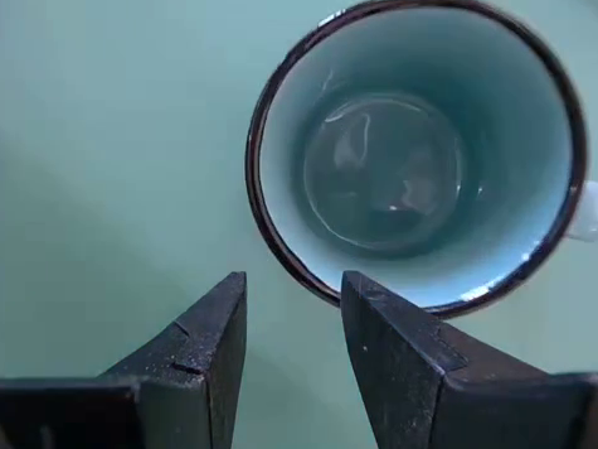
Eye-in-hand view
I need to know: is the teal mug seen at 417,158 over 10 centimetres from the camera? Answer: yes
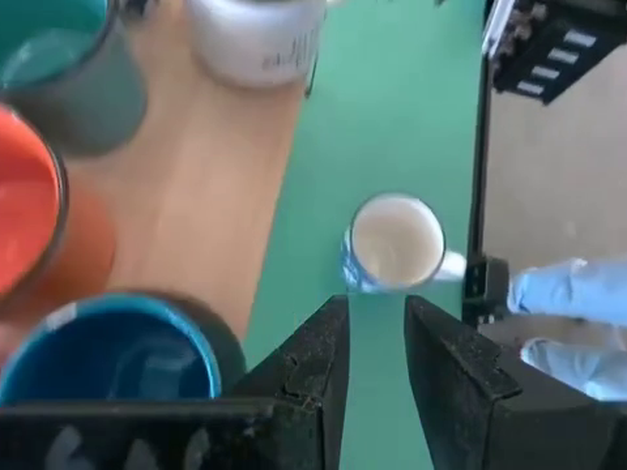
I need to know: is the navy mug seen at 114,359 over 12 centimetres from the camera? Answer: yes
